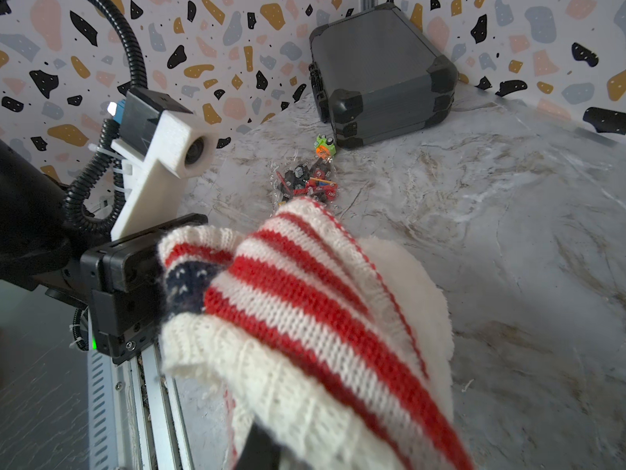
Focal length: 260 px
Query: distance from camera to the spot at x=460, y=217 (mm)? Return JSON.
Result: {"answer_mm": 412}
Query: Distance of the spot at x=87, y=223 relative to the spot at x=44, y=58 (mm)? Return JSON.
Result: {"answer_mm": 500}
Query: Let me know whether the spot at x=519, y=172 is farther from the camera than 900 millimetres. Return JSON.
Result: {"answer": false}
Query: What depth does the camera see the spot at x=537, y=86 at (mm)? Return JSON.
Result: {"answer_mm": 505}
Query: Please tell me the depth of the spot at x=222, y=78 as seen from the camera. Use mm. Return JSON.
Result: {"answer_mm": 606}
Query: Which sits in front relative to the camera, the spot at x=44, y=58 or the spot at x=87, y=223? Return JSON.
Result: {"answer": "spot at x=87, y=223"}
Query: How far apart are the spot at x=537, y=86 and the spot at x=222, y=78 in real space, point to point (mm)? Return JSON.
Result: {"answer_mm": 630}
